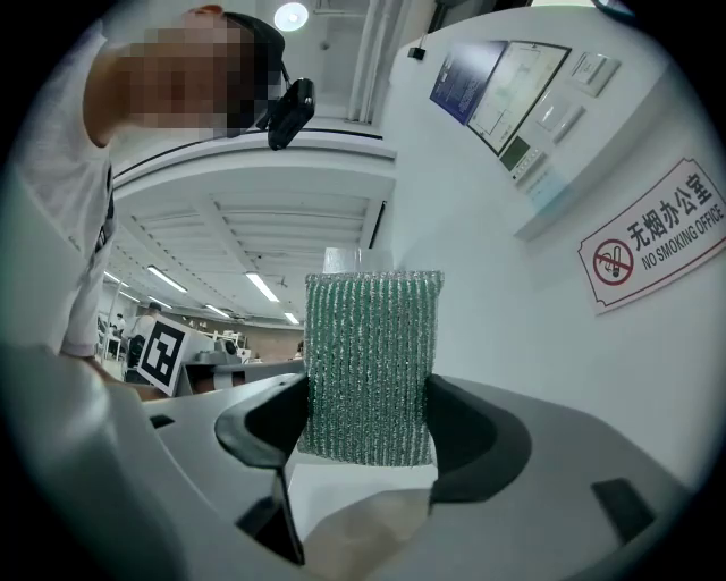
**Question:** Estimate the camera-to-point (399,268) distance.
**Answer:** ~1024 mm

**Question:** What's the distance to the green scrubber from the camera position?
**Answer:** ~86 mm

